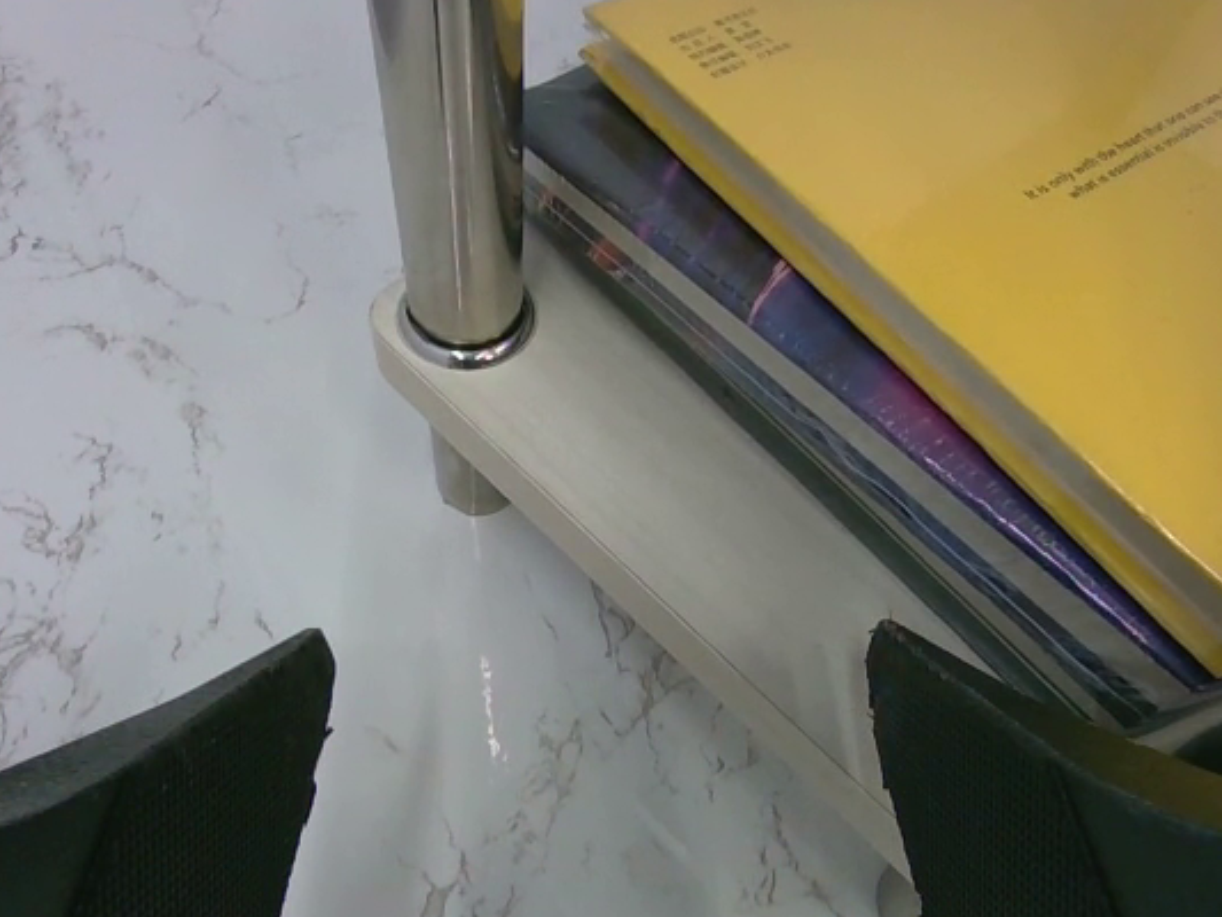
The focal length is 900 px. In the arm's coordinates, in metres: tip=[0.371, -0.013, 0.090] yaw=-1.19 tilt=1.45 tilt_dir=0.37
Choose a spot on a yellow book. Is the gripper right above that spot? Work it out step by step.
Yellow book: at (1055, 189)
Going straight down, the gripper lands at: (576, 794)
Gap right in the image ≈ 0.080 m
Gap up in the image ≈ 0.074 m
Image right, in the arm's axes = (cos(yaw), sin(yaw)) = (cos(-1.19), sin(-1.19)) = (0.372, -0.928)
Image up, in the arm's axes = (-sin(yaw), cos(yaw)) = (0.928, 0.372)
Move = gap right × image right + gap up × image up = 0.080 × (0.372, -0.928) + 0.074 × (0.928, 0.372) = (0.098, -0.047) m
Target = tip + move = (0.371, -0.013) + (0.098, -0.047) = (0.469, -0.060) m
Distance to move = √(0.098² + (-0.047)²) = 0.109 m
Lined up (within 0.02 m)? 0.109 ≥ 0.02, so no
